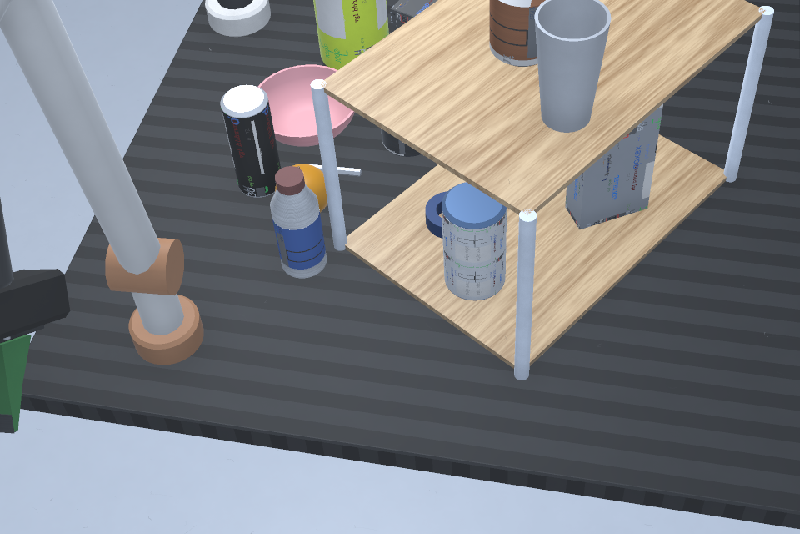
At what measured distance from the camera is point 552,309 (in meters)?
1.263

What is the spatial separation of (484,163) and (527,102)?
91 mm

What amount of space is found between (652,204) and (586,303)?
16.6 centimetres

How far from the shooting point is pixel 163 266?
1151 millimetres

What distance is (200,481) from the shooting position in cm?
224.5

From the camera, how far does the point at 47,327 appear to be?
129.4 cm

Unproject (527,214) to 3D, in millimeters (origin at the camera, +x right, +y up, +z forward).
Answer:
(112, 46, 1040)

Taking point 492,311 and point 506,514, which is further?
point 506,514

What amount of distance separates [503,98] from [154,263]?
371 mm

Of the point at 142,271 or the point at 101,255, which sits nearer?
the point at 142,271

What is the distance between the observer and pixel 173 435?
7.595ft

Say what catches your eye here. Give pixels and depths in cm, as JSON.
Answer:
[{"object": "can", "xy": [251, 139], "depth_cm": 132.9}]

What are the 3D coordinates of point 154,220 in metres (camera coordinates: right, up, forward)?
(-0.286, 0.054, 1.389)

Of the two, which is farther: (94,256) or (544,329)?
(94,256)

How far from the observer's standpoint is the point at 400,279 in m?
1.302

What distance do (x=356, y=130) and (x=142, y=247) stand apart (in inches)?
16.52

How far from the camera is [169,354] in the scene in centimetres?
123.4

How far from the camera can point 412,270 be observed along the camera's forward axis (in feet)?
4.294
